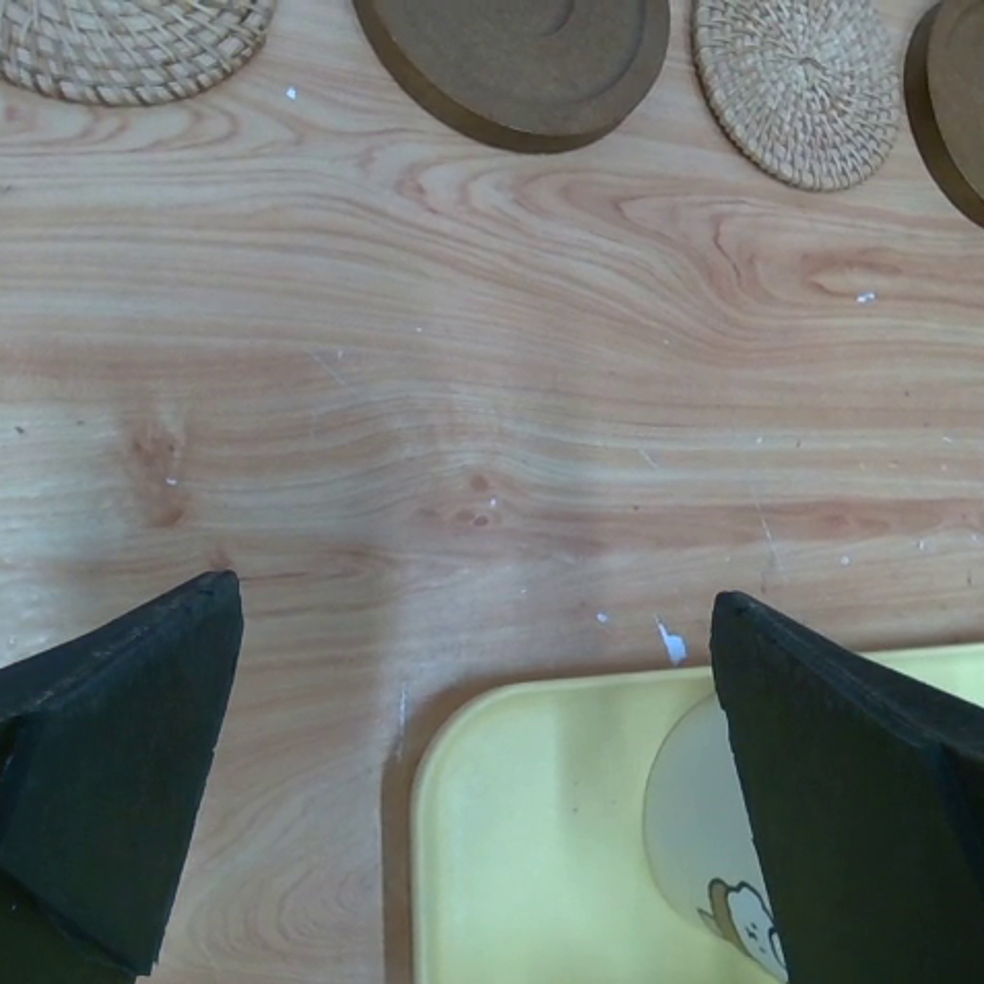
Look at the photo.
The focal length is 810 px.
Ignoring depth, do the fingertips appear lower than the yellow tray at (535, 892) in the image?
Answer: no
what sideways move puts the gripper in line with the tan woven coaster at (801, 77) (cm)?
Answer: 11.8cm right
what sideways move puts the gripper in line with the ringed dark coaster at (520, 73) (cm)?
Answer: 1.1cm right
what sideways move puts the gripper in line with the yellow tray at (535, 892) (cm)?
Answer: 1.8cm right
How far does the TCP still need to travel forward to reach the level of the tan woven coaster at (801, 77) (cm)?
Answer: 23.8cm
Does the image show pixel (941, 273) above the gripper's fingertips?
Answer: yes
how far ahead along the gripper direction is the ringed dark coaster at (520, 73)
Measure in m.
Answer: 0.185m
